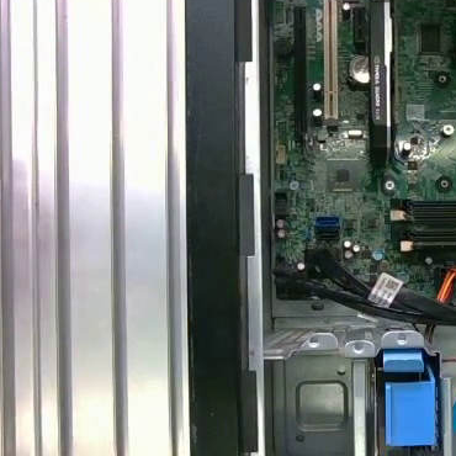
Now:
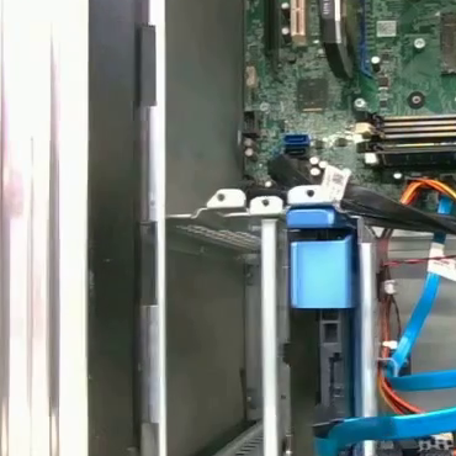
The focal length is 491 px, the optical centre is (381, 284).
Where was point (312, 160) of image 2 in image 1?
[345, 244]
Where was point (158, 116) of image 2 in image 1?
[255, 265]
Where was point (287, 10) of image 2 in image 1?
[319, 92]
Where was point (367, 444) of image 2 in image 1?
out of view
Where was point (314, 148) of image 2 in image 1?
[345, 229]
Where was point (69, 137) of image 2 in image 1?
[80, 204]
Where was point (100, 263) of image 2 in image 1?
[204, 416]
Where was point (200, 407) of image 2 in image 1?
out of view
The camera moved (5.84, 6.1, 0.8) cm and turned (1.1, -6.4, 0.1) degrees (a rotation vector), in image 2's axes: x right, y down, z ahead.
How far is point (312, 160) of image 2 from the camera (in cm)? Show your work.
Same point in image 1: (345, 244)
Lens distortion: small
Corrected for the turn = (345, 244) rotated by (-1.1, 6.4, -0.1) degrees = (400, 254)
Shift in y = 254 - 160 = 94 px
Pixels from centre = 254 - 284 = -30 px
Depth = (focal length * move down - pixels from centre * move ahead) / shift = (491 * 6.1 - (-30) * 0.8) / 94 = (2995.1 - (-24)) / 94 = 3019.1 / 94 = 32.1 cm
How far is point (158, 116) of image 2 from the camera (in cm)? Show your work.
Same point in image 1: (255, 265)
Lens distortion: small
Corrected for the turn = (255, 265) rotated by (-1.1, 6.4, -0.1) degrees = (312, 275)
Shift in y = 275 - 116 = 159 px
Pixels from centre = 275 - 284 = -9 px
Depth = (focal length * move down - pixels from centre * move ahead) / shift = (491 * 6.1 - (-9) * 0.8) / 159 = (2995.1 - (-7.2)) / 159 = 3002.3 / 159 = 18.9 cm
